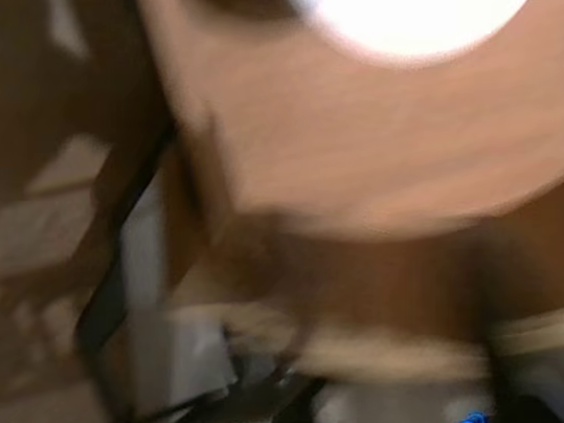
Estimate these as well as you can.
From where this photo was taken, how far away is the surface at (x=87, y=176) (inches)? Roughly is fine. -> Seen from the camera, the surface at (x=87, y=176) lies at a depth of 34 inches.
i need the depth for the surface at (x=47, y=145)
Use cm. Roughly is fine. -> The distance from the camera to the surface at (x=47, y=145) is 83 centimeters.
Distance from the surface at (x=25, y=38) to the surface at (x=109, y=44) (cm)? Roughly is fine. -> The distance from the surface at (x=109, y=44) to the surface at (x=25, y=38) is 9 centimeters.
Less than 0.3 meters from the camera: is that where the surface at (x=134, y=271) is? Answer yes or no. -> no
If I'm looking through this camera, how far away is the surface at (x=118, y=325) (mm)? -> The surface at (x=118, y=325) appears at a camera distance of 672 millimeters.
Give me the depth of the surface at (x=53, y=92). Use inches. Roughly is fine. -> The surface at (x=53, y=92) lies at roughly 32 inches from the camera.
